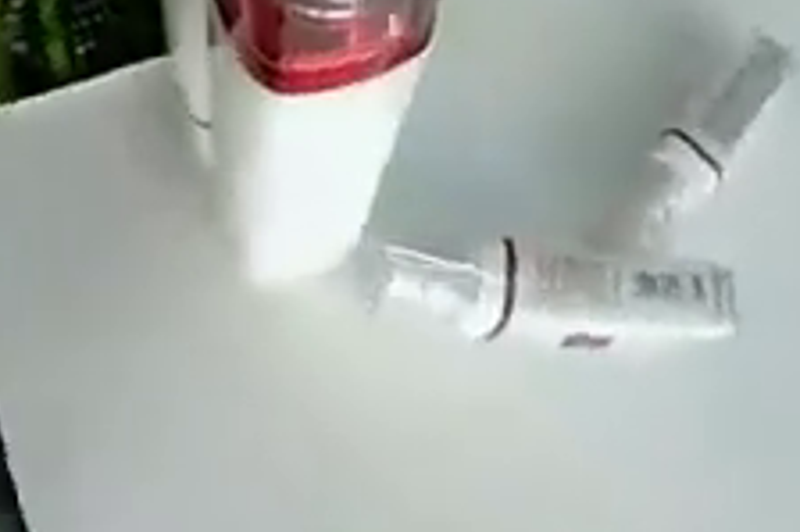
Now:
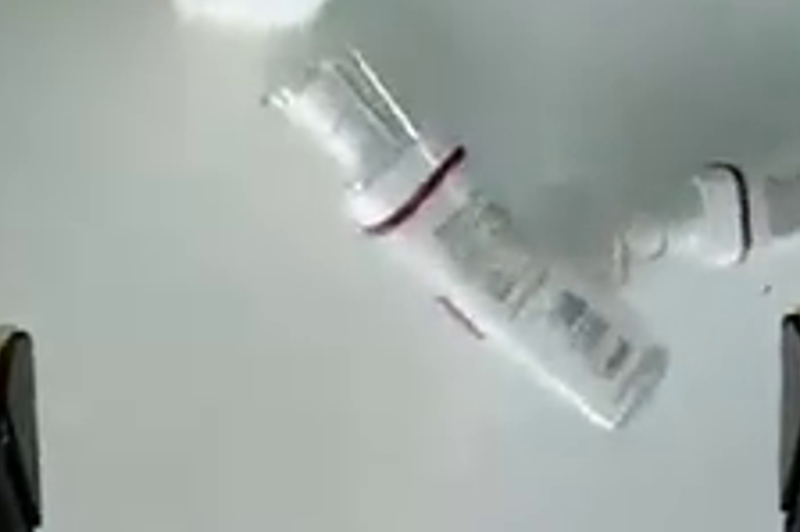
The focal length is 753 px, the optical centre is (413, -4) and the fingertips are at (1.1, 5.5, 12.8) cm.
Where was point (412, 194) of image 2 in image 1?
[504, 288]
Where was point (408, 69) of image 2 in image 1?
[429, 222]
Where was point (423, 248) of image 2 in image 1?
[532, 318]
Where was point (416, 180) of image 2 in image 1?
[499, 279]
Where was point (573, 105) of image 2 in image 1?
[544, 167]
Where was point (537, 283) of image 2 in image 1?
[617, 281]
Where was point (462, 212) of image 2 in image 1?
[539, 281]
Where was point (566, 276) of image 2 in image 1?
[629, 264]
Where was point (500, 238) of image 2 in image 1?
[572, 275]
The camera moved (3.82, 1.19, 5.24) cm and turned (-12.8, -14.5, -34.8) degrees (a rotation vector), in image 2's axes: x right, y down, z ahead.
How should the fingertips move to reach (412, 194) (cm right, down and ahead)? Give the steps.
Match in image 1: (504, 288)
Lens distortion: noticeable, but triangulation still works here
Corrected for the turn = (504, 288) rotated by (12.8, 14.5, 34.8) degrees = (550, 177)
Parallax in x = 550 - 412 = 138 px
Pixels from centre = 550 - 413 = 137 px
Depth = (focal length · move right - pixels from centre · move ahead) / parallax = (753 · 3.82 - 137 · 5.24) / 138 = (2876.46 - 717.88) / 138 = 2158.58 / 138 = 15.6 cm
Right of the camera = (x - centre x) · depth / focal length = (412 - 413) · 15.6 / 753 = 0.0 cm
Down from the camera = (y - centre y) · depth / focal length = (194 - (-4)) · 15.6 / 753 = 4.1 cm
Offset = (right, down, depth) - fingertips = (0.0, 4.1, 15.6) - (1.1, 5.5, 12.8) = (-1.1, -1.4, 2.8) cm
If I closed now, would that point be between the fingertips? no
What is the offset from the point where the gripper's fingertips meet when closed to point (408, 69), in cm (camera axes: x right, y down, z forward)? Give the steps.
Match in image 1: (429, 222)
Lens distortion: small
Corrected for the turn = (429, 222) rotated by (12.8, 14.5, 34.8) degrees = (527, 84)
Parallax in x = 527 - 408 = 119 px
Pixels from centre = 527 - 413 = 114 px
Depth = (focal length · move right - pixels from centre · move ahead) / parallax = (753 · 3.82 - 114 · 5.24) / 119 = (2876.46 - 597.36) / 119 = 2279.1 / 119 = 19.2 cm
Right of the camera = (x - centre x) · depth / focal length = (408 - 413) · 19.2 / 753 = -0.1 cm
Down from the camera = (y - centre y) · depth / focal length = (69 - (-4)) · 19.2 / 753 = 1.9 cm
Offset = (right, down, depth) - fingertips = (-0.1, 1.9, 19.2) - (1.1, 5.5, 12.8) = (-1.2, -3.6, 6.4) cm
If I closed now, would that point be between the fingertips? no
